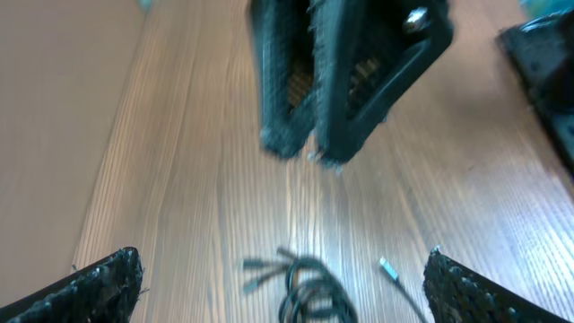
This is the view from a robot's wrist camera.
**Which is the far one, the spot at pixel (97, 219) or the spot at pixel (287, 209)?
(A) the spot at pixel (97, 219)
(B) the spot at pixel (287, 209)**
(A) the spot at pixel (97, 219)

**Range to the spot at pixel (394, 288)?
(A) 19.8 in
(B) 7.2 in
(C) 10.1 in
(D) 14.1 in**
(D) 14.1 in

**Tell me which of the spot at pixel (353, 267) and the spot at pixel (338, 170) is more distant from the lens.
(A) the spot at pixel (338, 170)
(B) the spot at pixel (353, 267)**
(A) the spot at pixel (338, 170)

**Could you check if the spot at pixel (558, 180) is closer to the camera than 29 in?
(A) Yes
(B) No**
(A) Yes

